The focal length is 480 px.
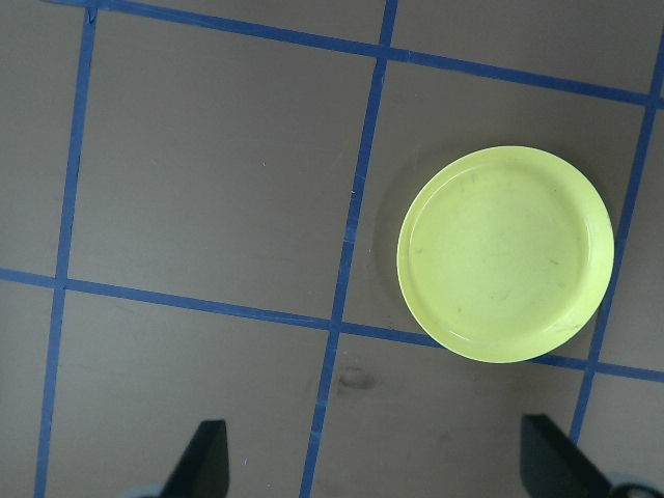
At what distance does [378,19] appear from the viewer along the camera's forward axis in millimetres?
391

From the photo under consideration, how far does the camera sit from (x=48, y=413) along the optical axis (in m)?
0.430

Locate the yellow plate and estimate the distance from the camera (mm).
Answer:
(504, 254), 414 mm

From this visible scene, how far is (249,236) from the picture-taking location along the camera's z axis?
412 mm

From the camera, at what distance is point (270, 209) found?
409mm

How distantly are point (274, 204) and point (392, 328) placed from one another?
0.150 metres

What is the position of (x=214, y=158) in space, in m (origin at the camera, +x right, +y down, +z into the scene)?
(-0.102, -0.076, 0.403)

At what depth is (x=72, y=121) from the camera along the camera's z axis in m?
0.397

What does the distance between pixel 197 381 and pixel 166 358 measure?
0.034 meters

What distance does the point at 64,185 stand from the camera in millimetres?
404

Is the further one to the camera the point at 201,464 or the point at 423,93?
the point at 423,93

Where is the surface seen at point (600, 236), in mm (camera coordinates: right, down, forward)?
(224, -11, 406)

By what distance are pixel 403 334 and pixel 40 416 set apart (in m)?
0.334

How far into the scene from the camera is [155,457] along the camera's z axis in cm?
43.7

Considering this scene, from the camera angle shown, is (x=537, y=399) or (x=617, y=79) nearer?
(x=617, y=79)

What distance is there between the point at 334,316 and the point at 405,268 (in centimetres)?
7.6

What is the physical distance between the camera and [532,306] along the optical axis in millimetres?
419
